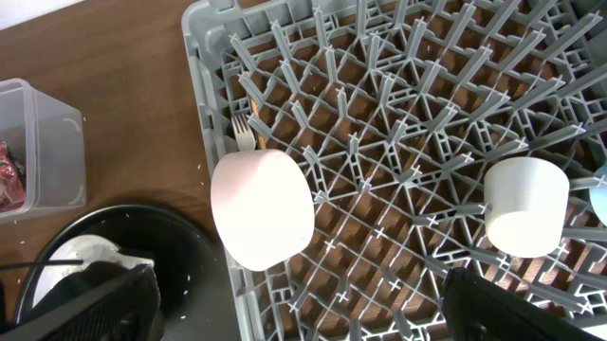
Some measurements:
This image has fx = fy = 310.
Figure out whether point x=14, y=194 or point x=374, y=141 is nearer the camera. Point x=374, y=141 is closer to the camera.
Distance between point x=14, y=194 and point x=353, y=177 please The distance is about 52.0 centimetres.
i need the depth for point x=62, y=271 The depth is 43.8 centimetres.
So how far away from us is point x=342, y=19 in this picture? That's 44.4 centimetres.
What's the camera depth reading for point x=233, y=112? Approximately 44.4 centimetres.
